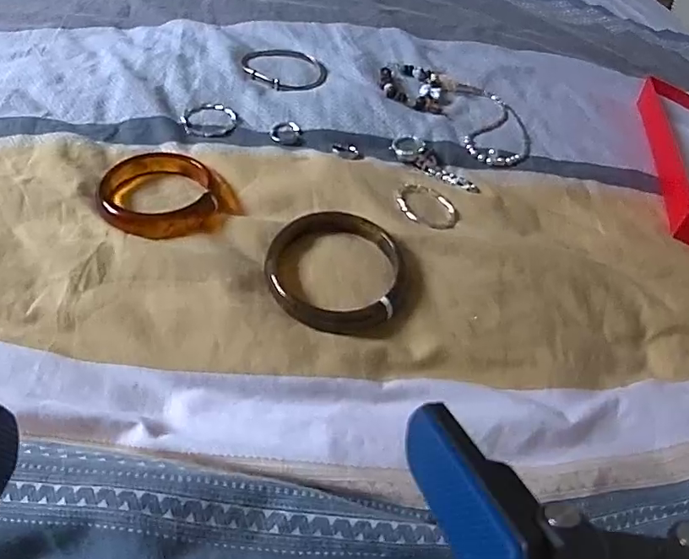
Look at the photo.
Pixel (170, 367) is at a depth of 9 inches.
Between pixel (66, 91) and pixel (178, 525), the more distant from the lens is pixel (66, 91).
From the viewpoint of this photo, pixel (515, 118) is 16 inches away.
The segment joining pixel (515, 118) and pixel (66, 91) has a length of 15 inches.
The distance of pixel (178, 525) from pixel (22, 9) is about 24 inches.
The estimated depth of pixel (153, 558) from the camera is 6 inches.
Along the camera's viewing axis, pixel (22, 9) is 18 inches out.
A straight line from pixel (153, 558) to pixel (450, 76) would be 17 inches long.
